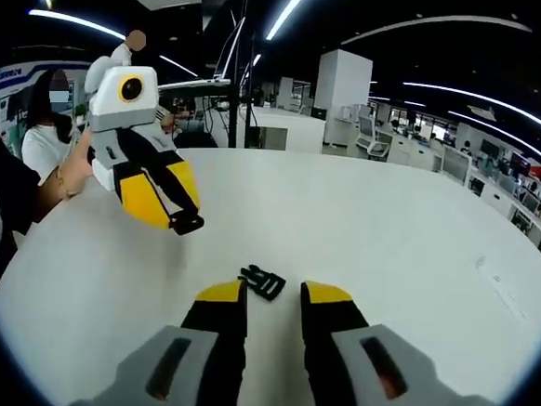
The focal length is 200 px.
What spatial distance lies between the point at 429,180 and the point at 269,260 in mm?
597

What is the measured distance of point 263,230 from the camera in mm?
193

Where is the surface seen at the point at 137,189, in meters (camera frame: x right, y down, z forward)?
(-0.099, -0.009, 0.121)

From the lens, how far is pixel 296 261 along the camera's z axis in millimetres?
160

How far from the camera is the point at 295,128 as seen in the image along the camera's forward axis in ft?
6.01

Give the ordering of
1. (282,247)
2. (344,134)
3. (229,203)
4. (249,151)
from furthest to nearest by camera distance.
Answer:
(344,134) → (249,151) → (229,203) → (282,247)

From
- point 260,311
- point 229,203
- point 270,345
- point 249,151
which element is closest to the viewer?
point 270,345

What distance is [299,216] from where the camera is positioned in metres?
0.22

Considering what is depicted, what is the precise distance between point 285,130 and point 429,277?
1897mm

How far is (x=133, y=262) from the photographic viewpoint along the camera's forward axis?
132 mm

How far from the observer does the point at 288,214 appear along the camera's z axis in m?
0.22

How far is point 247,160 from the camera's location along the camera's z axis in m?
0.38

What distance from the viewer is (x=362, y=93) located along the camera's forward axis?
373.3cm

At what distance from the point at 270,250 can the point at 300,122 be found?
1.86 meters

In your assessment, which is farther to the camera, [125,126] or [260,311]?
[125,126]

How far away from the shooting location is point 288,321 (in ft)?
0.36

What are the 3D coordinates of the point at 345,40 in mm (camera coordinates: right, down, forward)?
(1619, -3595, 2969)

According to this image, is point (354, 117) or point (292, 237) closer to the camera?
point (292, 237)

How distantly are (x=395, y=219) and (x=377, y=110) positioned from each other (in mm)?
5958

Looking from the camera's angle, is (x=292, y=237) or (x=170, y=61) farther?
(x=170, y=61)

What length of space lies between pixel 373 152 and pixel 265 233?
305.5 centimetres

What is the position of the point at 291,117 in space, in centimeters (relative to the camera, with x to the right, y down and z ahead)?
(20.0, -83.6, 178.1)

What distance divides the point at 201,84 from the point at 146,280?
1.972ft
